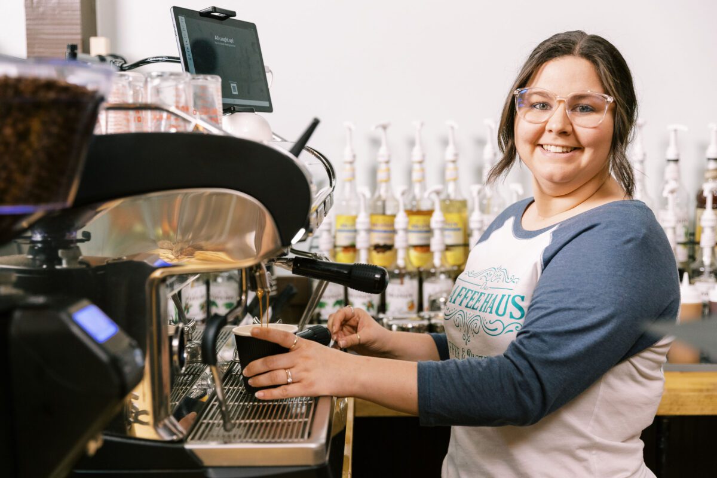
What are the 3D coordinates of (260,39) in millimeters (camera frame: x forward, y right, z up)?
(2033, -290, 592)

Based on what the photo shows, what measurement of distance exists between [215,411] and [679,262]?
1620 mm

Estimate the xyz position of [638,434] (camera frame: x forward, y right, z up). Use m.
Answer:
(1.12, 0.46, -0.32)

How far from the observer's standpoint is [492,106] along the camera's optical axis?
6.86 feet

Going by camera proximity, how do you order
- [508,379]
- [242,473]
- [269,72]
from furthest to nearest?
[269,72], [508,379], [242,473]

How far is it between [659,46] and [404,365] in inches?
63.4

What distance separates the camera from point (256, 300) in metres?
1.64

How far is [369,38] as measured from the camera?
2.06 m

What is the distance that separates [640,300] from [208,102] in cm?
65

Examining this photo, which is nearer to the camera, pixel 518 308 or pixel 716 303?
pixel 518 308

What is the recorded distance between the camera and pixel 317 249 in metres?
2.01

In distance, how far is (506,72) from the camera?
2.08 metres

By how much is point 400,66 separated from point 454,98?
7.6 inches

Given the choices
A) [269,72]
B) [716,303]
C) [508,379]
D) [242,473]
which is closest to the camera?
[242,473]

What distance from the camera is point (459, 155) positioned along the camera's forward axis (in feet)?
6.80

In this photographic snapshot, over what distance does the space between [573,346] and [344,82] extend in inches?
52.2

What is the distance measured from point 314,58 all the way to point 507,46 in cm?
59

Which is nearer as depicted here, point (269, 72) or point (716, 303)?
point (269, 72)

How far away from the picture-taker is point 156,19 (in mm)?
2008

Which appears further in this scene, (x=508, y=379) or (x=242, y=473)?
(x=508, y=379)

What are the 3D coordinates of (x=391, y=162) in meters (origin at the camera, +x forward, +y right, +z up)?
(2.09, 0.10, 0.23)

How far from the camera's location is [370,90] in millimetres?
2076

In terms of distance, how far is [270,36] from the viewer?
2031 millimetres
